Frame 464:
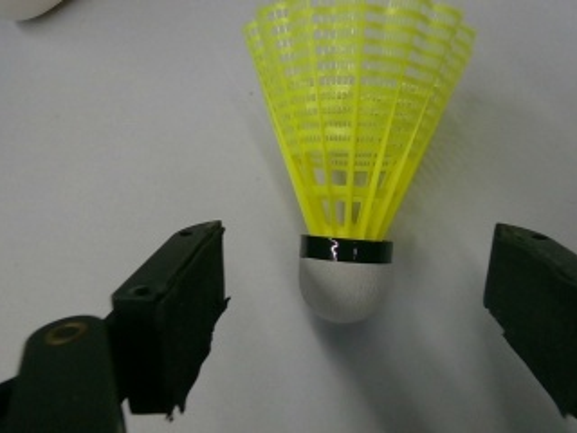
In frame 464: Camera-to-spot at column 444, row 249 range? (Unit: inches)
4.5
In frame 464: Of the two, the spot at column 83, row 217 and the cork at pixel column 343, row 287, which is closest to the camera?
cork at pixel column 343, row 287
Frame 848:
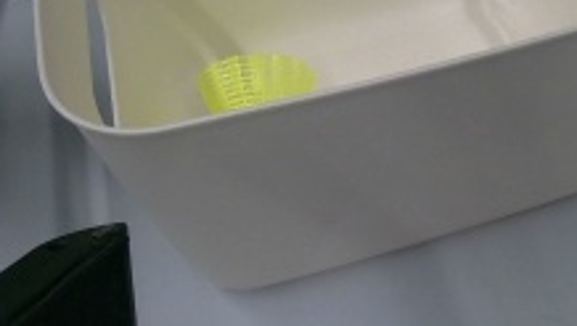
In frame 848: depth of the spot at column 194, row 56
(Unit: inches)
14.3
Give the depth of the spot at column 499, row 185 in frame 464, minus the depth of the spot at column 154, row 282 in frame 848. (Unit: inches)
-7.4
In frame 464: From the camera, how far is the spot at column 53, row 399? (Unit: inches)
2.0
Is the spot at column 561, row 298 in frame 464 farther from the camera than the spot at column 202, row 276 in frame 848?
No.
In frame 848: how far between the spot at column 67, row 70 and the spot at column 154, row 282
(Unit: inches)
5.4
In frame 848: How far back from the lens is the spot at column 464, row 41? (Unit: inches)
14.5
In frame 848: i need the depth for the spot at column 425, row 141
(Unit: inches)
8.0
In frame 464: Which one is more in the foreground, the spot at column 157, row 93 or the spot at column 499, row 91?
spot at column 499, row 91
